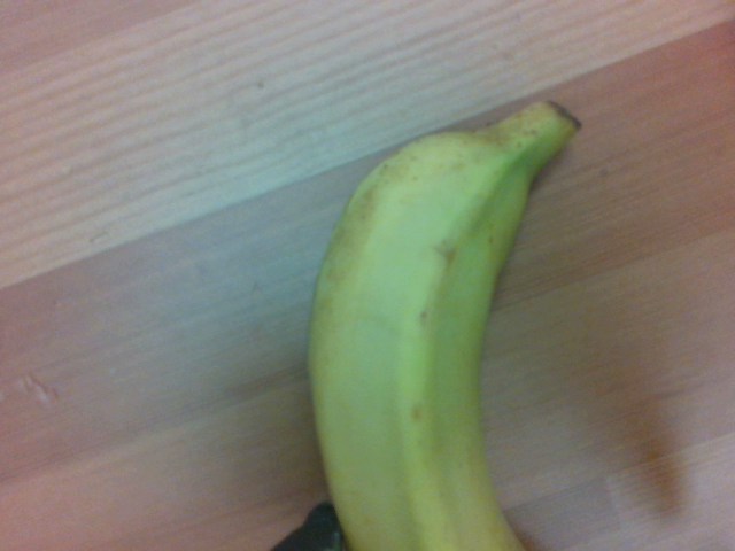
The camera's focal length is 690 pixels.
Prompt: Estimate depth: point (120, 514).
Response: 5.4 inches

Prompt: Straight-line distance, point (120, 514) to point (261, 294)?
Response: 2.0 inches

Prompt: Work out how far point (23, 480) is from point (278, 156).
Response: 3.2 inches

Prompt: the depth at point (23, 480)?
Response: 5.4 inches

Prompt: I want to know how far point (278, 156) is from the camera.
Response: 5.3 inches

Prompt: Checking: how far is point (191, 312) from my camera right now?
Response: 5.4 inches

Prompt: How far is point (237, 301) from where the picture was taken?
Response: 5.4 inches

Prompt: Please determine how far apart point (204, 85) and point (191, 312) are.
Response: 1.7 inches

